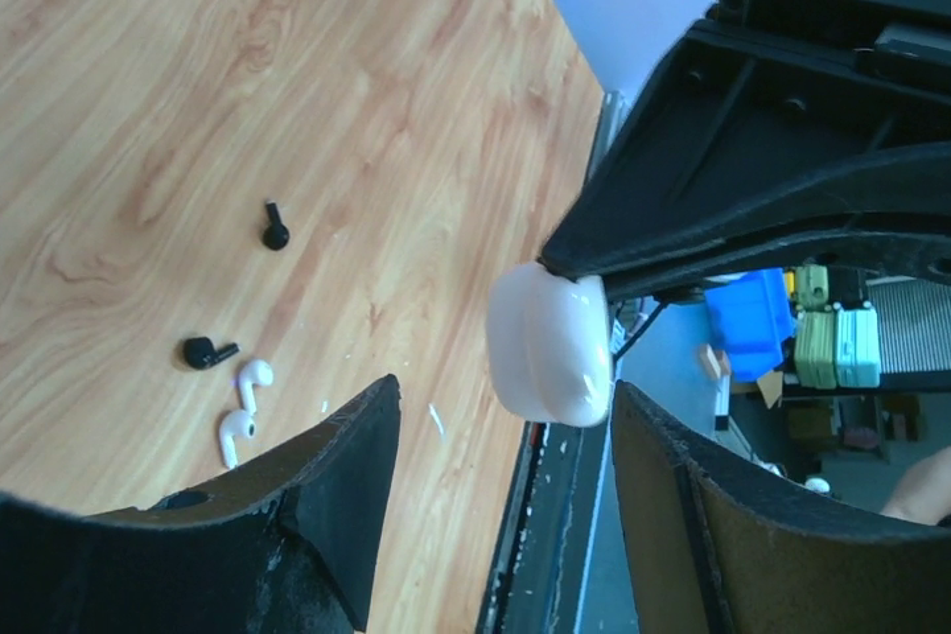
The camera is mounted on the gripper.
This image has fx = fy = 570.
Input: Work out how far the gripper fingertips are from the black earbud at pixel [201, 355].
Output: 21.9 cm.
